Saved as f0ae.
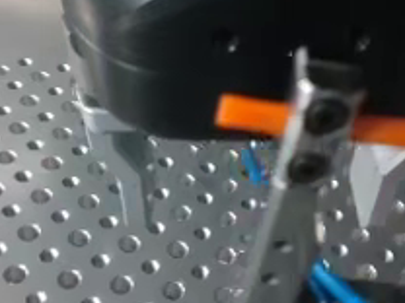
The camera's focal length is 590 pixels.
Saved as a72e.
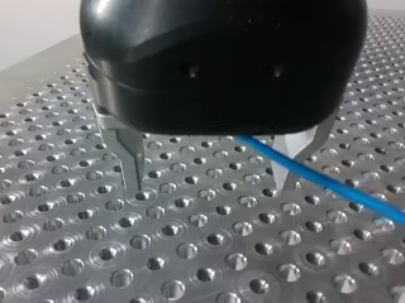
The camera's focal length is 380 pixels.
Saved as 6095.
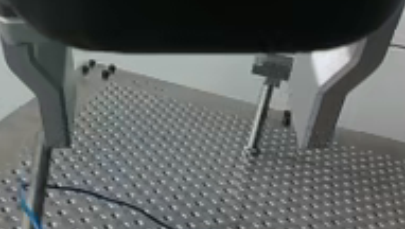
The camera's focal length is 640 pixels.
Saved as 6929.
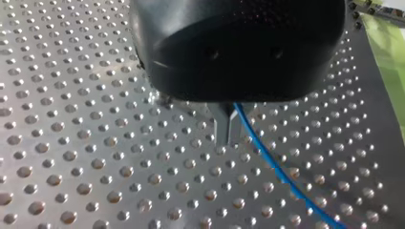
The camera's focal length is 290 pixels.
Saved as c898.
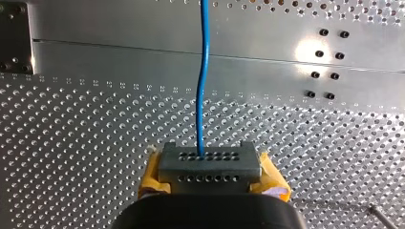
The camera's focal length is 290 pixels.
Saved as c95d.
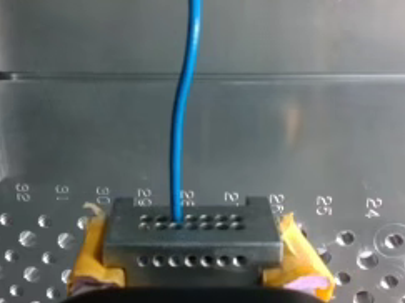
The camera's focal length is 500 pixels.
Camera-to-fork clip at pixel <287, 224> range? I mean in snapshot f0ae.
6.6 cm

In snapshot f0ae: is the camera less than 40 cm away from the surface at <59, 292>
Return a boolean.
true

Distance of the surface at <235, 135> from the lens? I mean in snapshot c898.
46.3 cm

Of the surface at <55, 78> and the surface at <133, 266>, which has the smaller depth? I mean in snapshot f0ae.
the surface at <133, 266>

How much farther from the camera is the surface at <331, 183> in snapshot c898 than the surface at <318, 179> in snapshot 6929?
26.1 cm

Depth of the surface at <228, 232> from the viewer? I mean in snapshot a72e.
16.5 cm

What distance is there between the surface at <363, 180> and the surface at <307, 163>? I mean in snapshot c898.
10.3 cm

